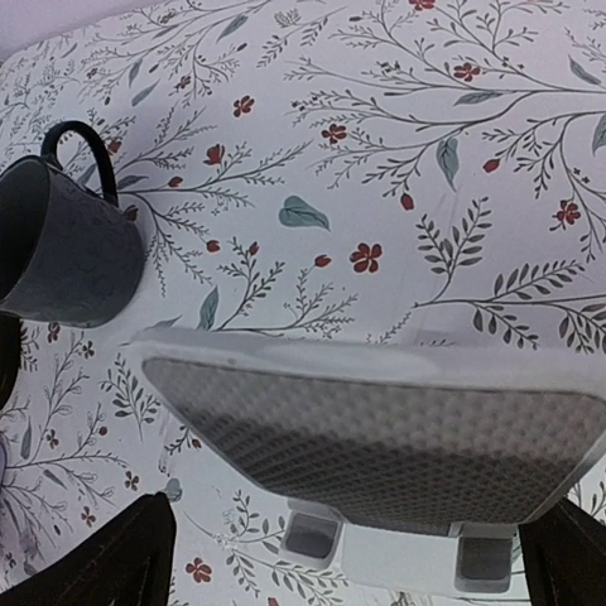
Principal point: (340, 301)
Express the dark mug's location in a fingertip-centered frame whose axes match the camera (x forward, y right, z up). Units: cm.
(9.0, -14.4, 7.5)
